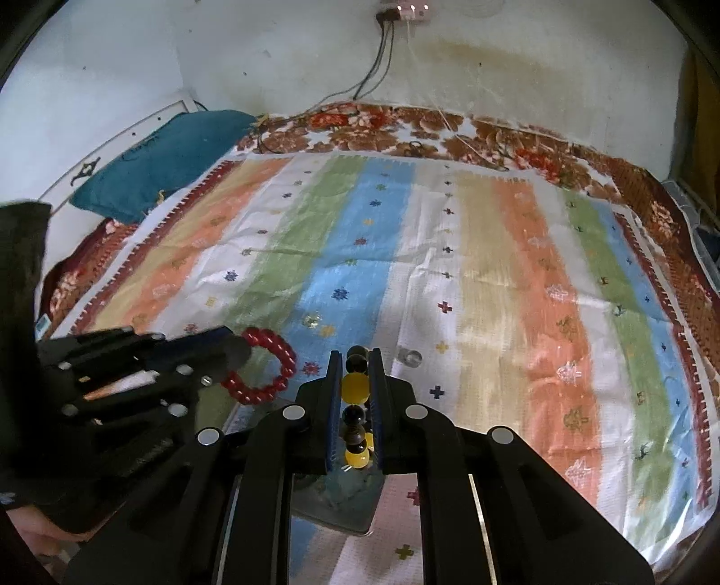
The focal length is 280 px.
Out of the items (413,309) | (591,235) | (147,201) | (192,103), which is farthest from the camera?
(192,103)

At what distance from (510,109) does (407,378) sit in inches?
36.77

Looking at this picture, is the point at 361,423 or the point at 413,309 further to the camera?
the point at 413,309

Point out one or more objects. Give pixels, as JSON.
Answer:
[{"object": "yellow-black bracelet", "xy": [356, 386]}]

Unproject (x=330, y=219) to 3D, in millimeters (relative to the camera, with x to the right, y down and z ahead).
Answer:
(-54, -139, 497)

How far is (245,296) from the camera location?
385 mm

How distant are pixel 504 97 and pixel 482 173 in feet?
1.27

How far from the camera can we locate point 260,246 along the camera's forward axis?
462mm

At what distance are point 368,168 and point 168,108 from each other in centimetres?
99.3

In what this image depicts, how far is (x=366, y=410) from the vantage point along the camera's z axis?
0.383 feet

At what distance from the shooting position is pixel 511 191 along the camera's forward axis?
0.55m

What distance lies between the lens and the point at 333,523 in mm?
192

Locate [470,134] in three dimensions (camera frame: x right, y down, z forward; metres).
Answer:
(0.342, -0.494, 0.701)

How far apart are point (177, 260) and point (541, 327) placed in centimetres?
62.7

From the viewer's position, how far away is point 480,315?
33.7 centimetres

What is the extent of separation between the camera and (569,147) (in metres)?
0.65

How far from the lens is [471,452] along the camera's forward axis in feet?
0.21

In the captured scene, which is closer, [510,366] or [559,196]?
[510,366]
